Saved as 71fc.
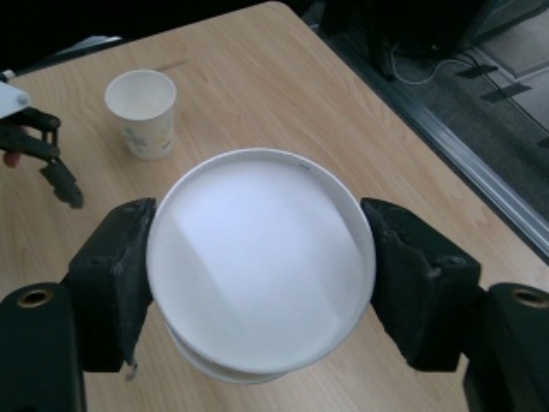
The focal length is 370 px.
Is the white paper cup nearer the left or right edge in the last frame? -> left
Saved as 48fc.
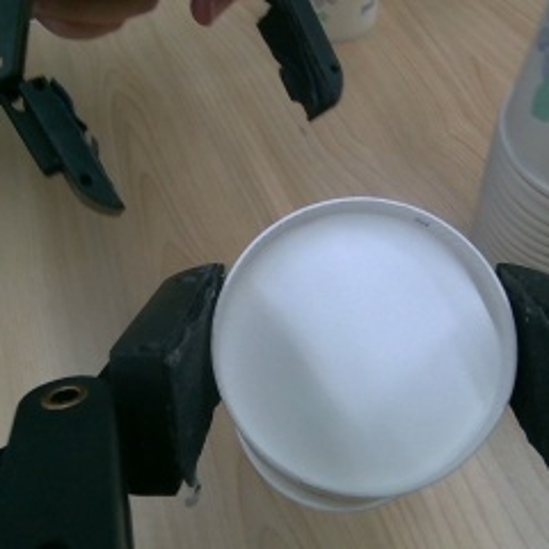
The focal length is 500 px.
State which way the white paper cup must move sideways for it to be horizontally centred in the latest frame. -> left
